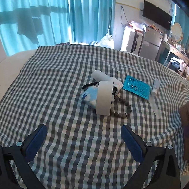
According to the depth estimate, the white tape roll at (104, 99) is 7.0 inches from the camera.
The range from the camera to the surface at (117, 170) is 5.5 inches.
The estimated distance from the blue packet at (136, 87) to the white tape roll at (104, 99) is 6.1 inches.
